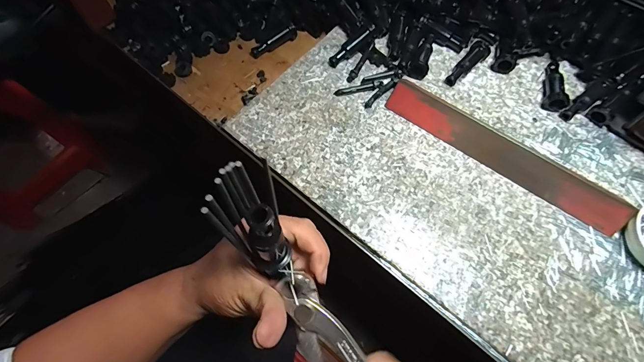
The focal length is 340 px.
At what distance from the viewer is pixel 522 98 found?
1.328 ft

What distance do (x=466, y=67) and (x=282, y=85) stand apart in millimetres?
222

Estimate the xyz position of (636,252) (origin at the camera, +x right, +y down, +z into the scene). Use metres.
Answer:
(0.303, 0.068, 0.326)

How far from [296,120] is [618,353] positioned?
0.37 m

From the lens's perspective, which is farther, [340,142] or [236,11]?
[236,11]

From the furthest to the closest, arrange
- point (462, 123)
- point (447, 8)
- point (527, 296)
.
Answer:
point (447, 8)
point (462, 123)
point (527, 296)

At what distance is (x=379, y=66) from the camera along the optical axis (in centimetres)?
41.9

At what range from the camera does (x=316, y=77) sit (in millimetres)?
411

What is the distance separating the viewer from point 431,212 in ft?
1.12

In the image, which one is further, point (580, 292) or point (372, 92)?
point (372, 92)

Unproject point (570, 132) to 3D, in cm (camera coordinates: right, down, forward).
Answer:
(28.6, -5.6, 38.5)

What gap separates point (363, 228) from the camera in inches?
13.16

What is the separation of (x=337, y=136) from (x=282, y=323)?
0.750 ft

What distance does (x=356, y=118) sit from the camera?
0.39 m

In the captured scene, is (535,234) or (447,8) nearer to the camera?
(535,234)

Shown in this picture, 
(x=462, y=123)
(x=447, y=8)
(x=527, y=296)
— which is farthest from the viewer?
(x=447, y=8)

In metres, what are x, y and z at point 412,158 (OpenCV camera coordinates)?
(0.100, -0.025, 0.367)

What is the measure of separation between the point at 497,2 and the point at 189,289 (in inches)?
18.89

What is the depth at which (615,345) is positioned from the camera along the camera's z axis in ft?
0.97

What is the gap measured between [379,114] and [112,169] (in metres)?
1.17

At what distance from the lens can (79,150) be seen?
1144mm

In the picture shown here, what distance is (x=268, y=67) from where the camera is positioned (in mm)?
447

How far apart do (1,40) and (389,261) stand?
101.8 cm
